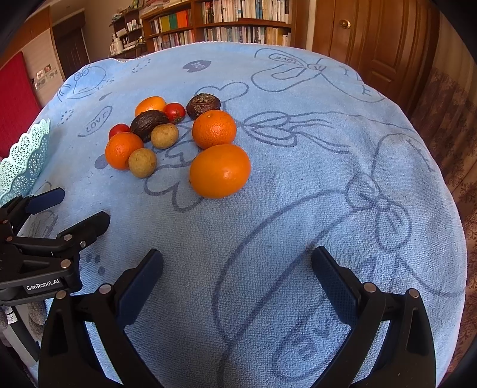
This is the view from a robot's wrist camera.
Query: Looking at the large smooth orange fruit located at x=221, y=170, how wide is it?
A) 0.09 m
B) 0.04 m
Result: B) 0.04 m
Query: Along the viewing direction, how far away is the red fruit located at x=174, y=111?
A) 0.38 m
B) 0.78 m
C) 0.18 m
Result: C) 0.18 m
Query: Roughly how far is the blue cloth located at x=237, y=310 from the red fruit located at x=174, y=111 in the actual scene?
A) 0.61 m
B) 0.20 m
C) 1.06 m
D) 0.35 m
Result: B) 0.20 m
